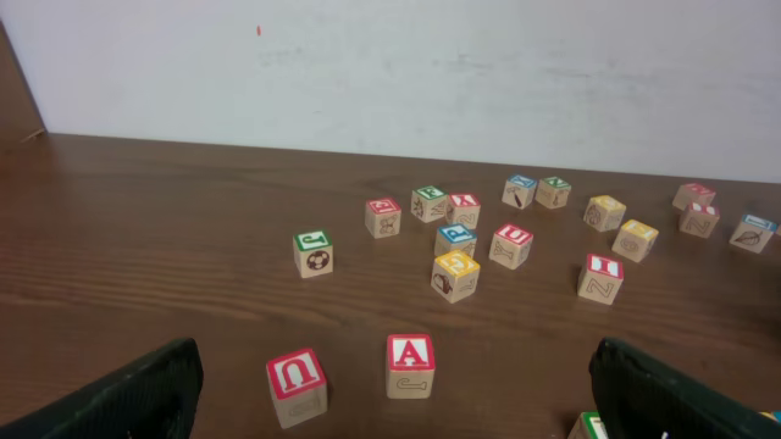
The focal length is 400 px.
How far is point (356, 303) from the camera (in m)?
0.342
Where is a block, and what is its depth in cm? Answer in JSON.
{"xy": [297, 377], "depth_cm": 24.2}
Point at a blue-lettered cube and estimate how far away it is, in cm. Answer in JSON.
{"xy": [457, 238], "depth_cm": 38.1}
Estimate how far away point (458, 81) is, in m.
0.562
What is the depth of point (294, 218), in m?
0.451
